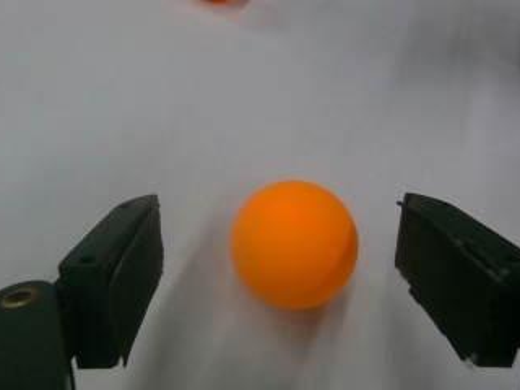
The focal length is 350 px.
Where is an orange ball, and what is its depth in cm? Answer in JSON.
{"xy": [294, 233], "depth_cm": 9.8}
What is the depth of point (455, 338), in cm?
7.5
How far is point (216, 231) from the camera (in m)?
0.137
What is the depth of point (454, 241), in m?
0.074
